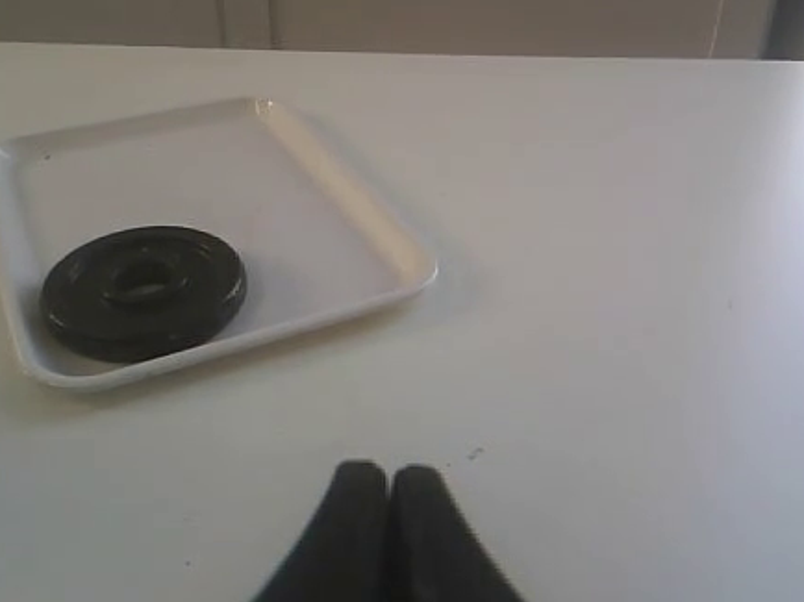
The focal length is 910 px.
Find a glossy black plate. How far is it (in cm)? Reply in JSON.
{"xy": [143, 291], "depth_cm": 42.9}
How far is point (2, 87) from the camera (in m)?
0.679
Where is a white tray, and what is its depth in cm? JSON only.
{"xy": [169, 152], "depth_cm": 57.3}
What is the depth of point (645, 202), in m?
0.510
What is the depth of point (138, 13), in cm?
74.4
